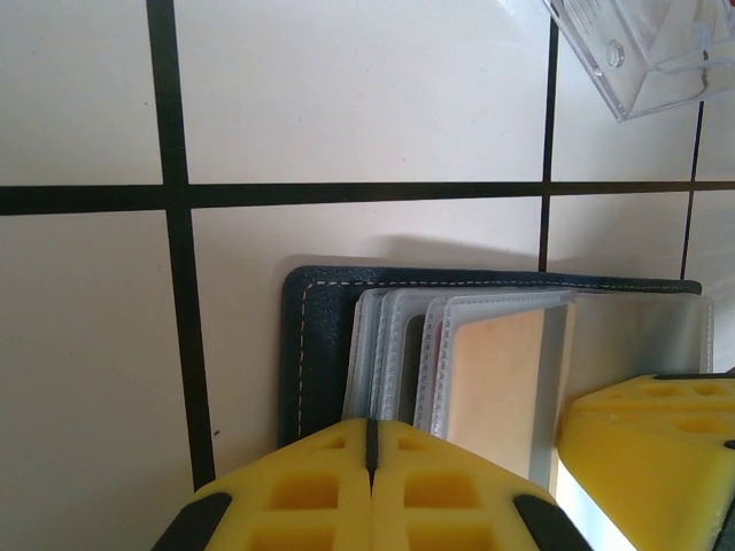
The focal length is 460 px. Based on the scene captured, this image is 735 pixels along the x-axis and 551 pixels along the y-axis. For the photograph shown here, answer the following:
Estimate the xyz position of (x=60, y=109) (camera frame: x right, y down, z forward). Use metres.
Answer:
(-0.043, -0.024, 0.063)

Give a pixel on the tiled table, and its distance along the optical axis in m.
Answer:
(345, 103), 0.088 m

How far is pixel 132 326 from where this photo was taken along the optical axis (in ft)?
0.238

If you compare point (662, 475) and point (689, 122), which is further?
point (689, 122)

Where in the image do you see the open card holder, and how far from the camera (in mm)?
[312, 344], 88 mm

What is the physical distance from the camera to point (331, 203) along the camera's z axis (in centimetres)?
9.0

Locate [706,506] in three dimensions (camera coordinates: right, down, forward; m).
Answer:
(0.072, 0.048, 0.095)

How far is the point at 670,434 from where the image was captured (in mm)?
105

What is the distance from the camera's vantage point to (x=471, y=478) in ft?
0.226

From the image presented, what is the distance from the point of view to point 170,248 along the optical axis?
0.074 meters

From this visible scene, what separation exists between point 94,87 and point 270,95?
0.027 metres

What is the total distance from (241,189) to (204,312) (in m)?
0.022

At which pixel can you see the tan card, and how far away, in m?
(496, 385), 0.105 m

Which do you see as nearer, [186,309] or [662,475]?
[186,309]

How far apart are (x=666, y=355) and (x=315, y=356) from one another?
14.5 cm

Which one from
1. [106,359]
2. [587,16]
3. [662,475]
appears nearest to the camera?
[106,359]

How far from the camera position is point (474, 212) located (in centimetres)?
11.4

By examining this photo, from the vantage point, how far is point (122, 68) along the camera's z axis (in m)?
0.067

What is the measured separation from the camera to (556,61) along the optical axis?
123 millimetres

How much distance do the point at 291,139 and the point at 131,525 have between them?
7.3 centimetres
